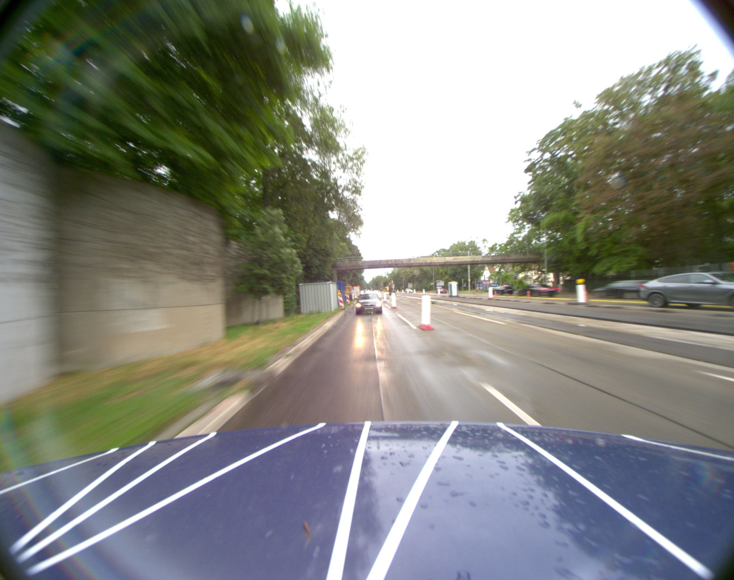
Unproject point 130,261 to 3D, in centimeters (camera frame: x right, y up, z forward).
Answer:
(-547, 73, 594)

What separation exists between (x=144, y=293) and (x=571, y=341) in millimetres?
11818

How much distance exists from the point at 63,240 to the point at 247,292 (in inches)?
237

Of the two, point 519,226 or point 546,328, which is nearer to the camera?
point 546,328

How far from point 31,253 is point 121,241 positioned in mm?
1444

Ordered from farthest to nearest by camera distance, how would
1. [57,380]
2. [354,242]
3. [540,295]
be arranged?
[354,242], [540,295], [57,380]

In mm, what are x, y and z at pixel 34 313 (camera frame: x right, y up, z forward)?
(-5898, -371, 4557)

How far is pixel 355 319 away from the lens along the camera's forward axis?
1489 cm

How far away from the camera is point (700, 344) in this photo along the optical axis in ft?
22.5

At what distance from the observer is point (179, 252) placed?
678cm

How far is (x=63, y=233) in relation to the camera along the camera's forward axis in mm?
5270

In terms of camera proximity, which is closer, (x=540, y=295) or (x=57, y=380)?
(x=57, y=380)

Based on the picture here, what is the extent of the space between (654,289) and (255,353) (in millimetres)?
18762

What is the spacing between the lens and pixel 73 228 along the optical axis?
536cm

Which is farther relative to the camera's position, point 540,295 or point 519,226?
point 519,226

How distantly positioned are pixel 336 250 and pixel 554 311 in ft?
59.2

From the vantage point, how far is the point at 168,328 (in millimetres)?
6568

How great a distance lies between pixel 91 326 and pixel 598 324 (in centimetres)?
1597

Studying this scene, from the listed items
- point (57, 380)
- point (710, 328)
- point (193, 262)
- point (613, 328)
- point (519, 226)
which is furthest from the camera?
point (519, 226)

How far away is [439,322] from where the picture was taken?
13495 mm

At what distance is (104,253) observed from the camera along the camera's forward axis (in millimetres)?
5623

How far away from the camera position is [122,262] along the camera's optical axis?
19.1ft

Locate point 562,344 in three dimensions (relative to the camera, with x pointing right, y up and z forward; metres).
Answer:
(5.64, -1.50, 7.49)
